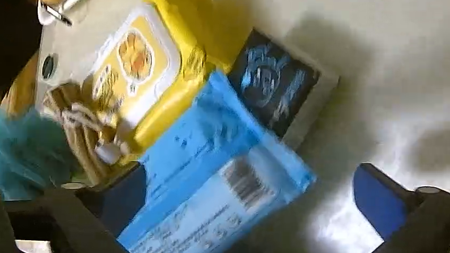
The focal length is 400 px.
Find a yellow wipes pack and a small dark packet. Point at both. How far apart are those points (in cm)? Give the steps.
Yellow wipes pack: at (155, 66), depth ≈ 23.3 cm
Small dark packet: at (278, 82), depth ≈ 18.8 cm
Offset across the image ≈ 7.0 cm
Depth offset = 23.3 − 18.8 = 4.5 cm
Distance = √(offset across the image² + depth offset²) = √(7.0² + 4.5²) = 8.3 cm
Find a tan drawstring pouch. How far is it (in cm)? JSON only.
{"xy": [80, 119], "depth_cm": 24.8}
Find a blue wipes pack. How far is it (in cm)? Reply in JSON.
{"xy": [214, 183], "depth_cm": 18.0}
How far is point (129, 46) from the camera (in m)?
0.25
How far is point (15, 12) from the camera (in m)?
0.66
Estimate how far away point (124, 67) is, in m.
0.25
